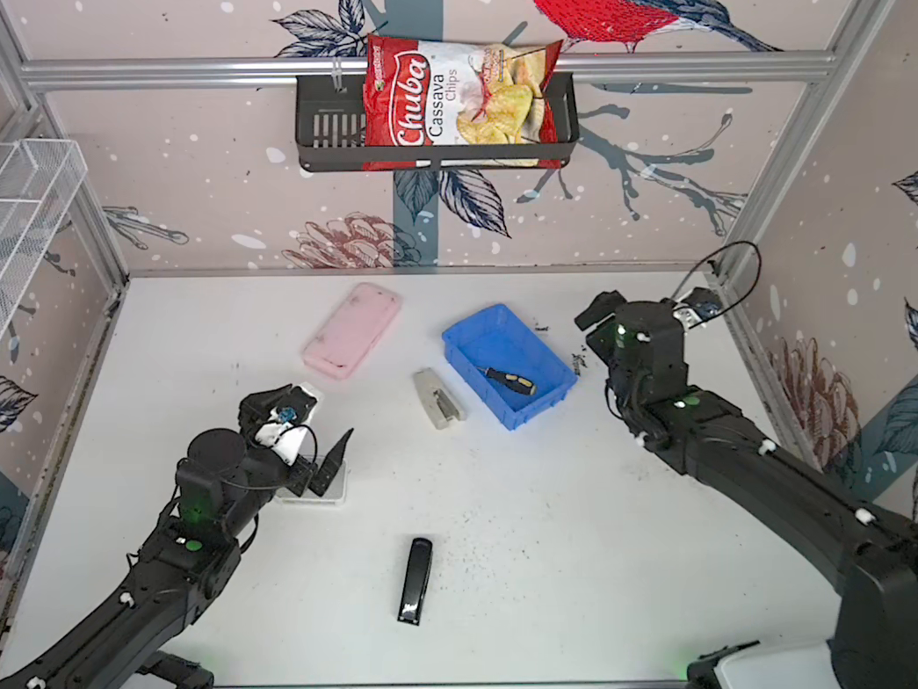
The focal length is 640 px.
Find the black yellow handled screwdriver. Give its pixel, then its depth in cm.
(522, 384), 103.6 cm
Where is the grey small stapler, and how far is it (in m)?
(441, 409), 1.002 m
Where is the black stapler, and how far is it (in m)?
(411, 605), 0.810 m
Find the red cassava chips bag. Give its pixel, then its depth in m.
(421, 91), 0.891 m
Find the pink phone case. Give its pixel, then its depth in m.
(349, 328), 1.131 m
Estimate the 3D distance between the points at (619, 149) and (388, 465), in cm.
65.7
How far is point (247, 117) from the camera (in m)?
1.025
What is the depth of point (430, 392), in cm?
103.4
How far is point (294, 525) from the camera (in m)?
0.914
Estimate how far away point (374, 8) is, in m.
0.913
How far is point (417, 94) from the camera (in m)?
0.896
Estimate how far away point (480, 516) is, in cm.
92.0
